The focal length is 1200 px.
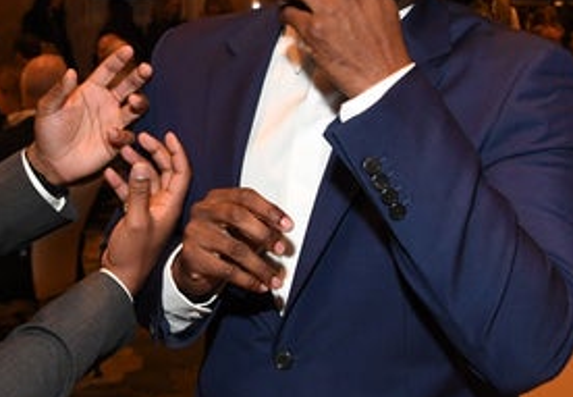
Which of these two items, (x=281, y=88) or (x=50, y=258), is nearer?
(x=281, y=88)

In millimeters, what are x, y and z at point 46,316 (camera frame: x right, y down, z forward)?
(-274, 136, 1363)

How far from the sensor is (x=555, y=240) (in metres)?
1.34

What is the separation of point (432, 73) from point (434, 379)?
0.36m

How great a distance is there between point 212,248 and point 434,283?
0.86 ft

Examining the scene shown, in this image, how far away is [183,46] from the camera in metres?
1.71

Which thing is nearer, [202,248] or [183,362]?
[202,248]

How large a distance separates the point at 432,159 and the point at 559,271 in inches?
8.2

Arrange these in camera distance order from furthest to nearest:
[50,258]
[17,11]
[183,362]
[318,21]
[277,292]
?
1. [17,11]
2. [183,362]
3. [50,258]
4. [277,292]
5. [318,21]

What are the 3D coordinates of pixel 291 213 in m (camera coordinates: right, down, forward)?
(0.01, 0.02, 1.50)

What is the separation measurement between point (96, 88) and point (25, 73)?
12.7ft

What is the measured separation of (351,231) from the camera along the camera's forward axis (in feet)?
4.66

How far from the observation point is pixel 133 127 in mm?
1717

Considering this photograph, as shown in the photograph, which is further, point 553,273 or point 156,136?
point 156,136

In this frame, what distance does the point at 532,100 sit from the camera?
1416 mm

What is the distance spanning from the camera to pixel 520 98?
1.41 meters

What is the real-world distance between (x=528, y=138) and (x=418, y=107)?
211mm

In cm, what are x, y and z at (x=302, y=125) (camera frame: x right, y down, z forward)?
(2, -9, 154)

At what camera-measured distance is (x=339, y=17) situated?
4.03ft

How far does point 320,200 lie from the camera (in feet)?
4.67

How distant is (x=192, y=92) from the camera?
1.65 metres

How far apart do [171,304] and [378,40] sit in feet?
1.59

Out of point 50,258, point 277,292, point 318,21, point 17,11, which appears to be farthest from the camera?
point 17,11
